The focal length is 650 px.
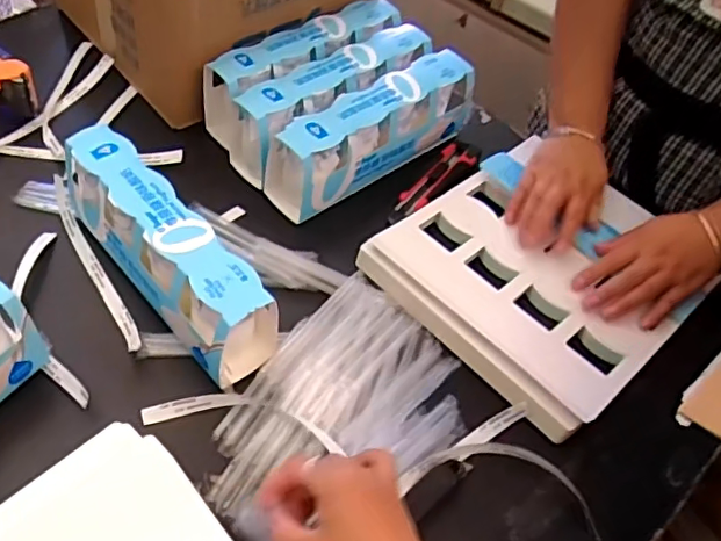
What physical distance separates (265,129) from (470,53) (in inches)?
25.60

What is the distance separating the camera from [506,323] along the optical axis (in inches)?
25.75

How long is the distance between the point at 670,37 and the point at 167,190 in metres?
0.520

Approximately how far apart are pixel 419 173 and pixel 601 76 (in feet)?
0.720

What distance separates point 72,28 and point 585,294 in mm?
746

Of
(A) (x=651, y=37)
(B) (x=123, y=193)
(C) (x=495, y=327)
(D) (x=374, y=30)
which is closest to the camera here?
(B) (x=123, y=193)

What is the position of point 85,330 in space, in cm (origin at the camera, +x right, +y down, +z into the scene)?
(-26.1, 5.7, 59.3)

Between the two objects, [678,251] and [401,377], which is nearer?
[401,377]

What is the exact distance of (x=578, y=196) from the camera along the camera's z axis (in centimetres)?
71.5

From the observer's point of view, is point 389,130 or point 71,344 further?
point 389,130

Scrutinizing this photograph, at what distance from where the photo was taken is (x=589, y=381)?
2.064 feet

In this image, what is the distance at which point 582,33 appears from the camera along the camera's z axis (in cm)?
72.3

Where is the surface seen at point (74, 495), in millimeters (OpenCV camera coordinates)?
(-193, 152, 420)

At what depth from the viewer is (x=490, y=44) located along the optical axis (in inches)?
46.13

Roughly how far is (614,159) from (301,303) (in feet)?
1.331

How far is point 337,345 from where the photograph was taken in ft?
1.999

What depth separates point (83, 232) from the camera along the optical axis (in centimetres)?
65.4

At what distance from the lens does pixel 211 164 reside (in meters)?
0.754

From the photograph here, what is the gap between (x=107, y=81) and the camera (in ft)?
2.643

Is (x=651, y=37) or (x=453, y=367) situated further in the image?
(x=651, y=37)

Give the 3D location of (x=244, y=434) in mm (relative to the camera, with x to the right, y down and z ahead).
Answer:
(-100, 142, 551)

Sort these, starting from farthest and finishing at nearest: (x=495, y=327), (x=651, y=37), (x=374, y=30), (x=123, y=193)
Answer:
(x=374, y=30) → (x=651, y=37) → (x=495, y=327) → (x=123, y=193)

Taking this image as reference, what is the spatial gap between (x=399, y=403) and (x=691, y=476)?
0.885 ft
